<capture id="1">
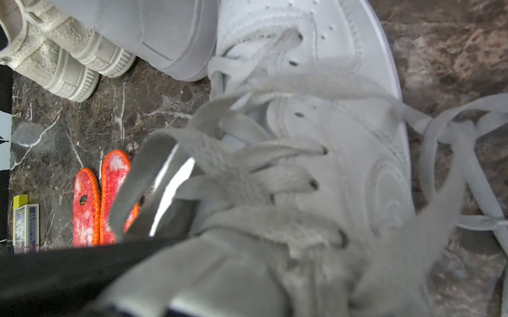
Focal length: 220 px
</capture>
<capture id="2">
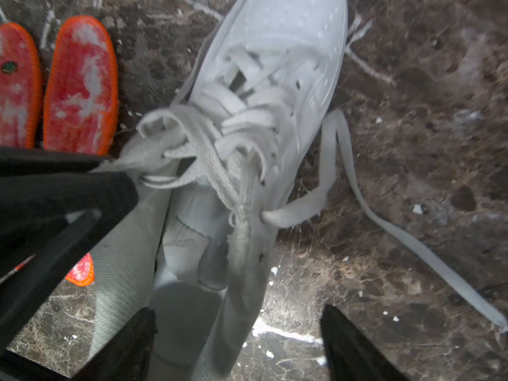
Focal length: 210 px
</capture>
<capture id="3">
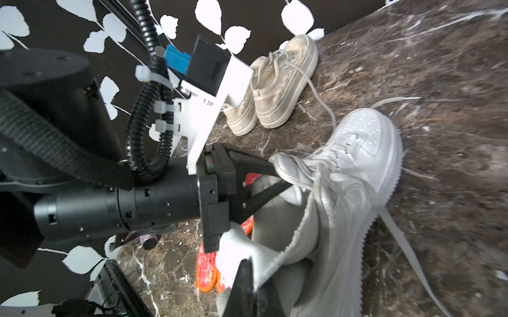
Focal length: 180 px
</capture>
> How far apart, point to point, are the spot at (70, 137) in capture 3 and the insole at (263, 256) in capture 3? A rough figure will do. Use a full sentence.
The spot at (70, 137) in capture 3 and the insole at (263, 256) in capture 3 sit about 115 mm from each other.
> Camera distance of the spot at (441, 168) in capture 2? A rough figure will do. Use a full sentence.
From where the picture was taken, the spot at (441, 168) in capture 2 is about 170 mm away.
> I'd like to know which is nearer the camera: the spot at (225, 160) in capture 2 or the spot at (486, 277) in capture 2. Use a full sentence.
Measured from the camera, the closer of the spot at (225, 160) in capture 2 and the spot at (486, 277) in capture 2 is the spot at (225, 160) in capture 2.
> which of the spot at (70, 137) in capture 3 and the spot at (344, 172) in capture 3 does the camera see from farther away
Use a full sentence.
Looking at the spot at (70, 137) in capture 3 and the spot at (344, 172) in capture 3, the one further back is the spot at (344, 172) in capture 3.
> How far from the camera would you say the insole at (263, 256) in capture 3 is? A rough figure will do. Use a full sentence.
The photo places the insole at (263, 256) in capture 3 at a depth of 91 mm.
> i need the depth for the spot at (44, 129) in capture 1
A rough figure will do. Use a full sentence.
The range from the camera to the spot at (44, 129) in capture 1 is 448 mm.
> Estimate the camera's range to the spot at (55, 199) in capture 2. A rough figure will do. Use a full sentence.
In camera coordinates, the spot at (55, 199) in capture 2 has a depth of 58 mm.
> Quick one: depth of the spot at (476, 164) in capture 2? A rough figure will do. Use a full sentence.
In camera coordinates, the spot at (476, 164) in capture 2 has a depth of 168 mm.
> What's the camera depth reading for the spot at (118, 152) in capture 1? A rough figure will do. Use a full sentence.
The spot at (118, 152) in capture 1 sits 283 mm from the camera.
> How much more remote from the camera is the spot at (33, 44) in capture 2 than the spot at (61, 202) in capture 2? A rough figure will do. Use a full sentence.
Compared with the spot at (61, 202) in capture 2, the spot at (33, 44) in capture 2 is farther from the lens by 141 mm.
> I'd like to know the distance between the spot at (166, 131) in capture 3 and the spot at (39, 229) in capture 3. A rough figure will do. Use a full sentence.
The vector from the spot at (166, 131) in capture 3 to the spot at (39, 229) in capture 3 has a length of 99 mm.
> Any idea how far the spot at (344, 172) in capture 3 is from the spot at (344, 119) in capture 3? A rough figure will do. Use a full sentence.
The spot at (344, 172) in capture 3 and the spot at (344, 119) in capture 3 sit about 97 mm from each other.
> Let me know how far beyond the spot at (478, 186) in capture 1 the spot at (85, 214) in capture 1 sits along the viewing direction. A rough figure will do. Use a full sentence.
The additional distance from the camera to the spot at (85, 214) in capture 1, beyond the spot at (478, 186) in capture 1, is 208 mm.
